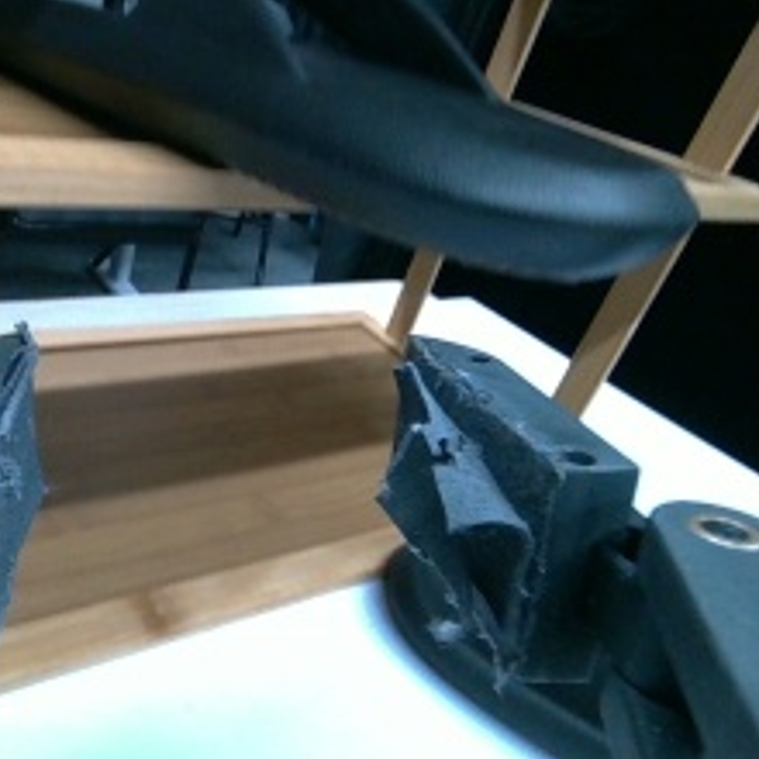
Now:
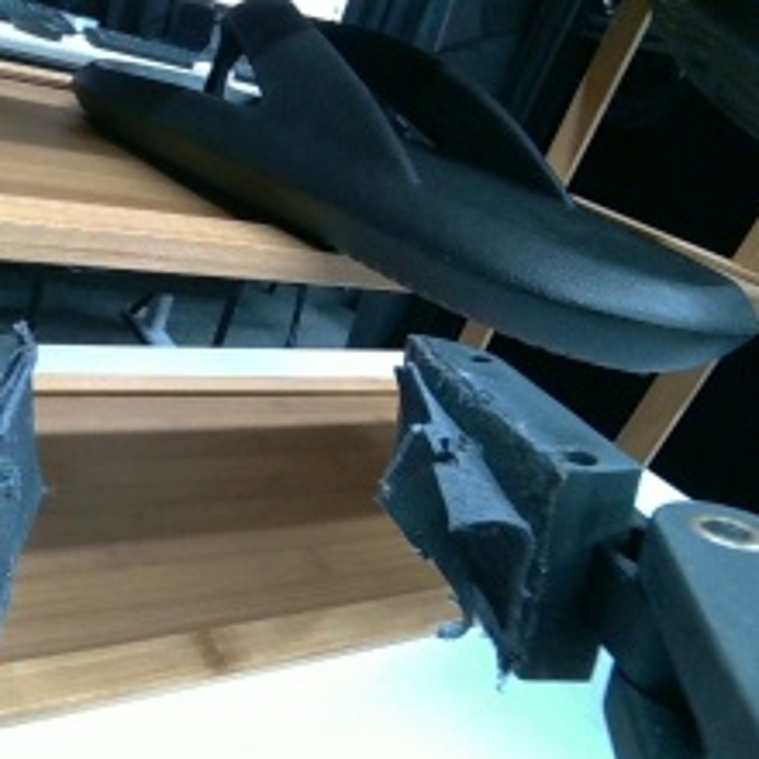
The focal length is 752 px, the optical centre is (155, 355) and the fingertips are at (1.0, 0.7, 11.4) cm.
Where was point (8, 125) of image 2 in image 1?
out of view
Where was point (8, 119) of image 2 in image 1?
out of view
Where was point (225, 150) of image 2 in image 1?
[99, 62]
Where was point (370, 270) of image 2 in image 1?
[264, 186]
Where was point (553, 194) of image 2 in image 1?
[474, 91]
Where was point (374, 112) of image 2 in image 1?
[259, 5]
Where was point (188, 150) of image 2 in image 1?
[61, 67]
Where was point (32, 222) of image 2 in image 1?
out of view
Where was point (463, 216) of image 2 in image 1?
[357, 113]
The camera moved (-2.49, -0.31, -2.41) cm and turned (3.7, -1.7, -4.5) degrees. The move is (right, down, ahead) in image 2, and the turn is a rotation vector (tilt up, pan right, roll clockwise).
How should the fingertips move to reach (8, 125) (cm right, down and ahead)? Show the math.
Same point in image 1: out of view, so can't triangulate
Estimated depth ≈ 27.0 cm
Right of the camera = (x − centre x) × depth ÷ focal length = (8 − 155) × 27.0 ÷ 752 = -5.3 cm
Down from the camera = (y − centre y) × depth ÷ focal length = (125 − 355) × 27.0 ÷ 752 = -8.3 cm
From the fingertips = (right, down, depth) − fingertips = (-5.3, -8.3, 27.0) − (1.0, 0.7, 11.4) = (-6.3, -9.0, 15.6) cm
Would the fingertips close on that exact spot? no
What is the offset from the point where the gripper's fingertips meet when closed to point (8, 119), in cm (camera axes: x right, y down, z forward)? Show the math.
Same point in image 1: out of view, so can't triangulate
Estimated depth ≈ 28.1 cm
Right of the camera = (x − centre x) × depth ÷ focal length = (8 − 155) × 28.1 ÷ 752 = -5.5 cm
Down from the camera = (y − centre y) × depth ÷ focal length = (119 − 355) × 28.1 ÷ 752 = -8.8 cm
From the fingertips = (right, down, depth) − fingertips = (-5.5, -8.8, 28.1) − (1.0, 0.7, 11.4) = (-6.5, -9.5, 16.7) cm
Would the fingertips close on that exact spot? no
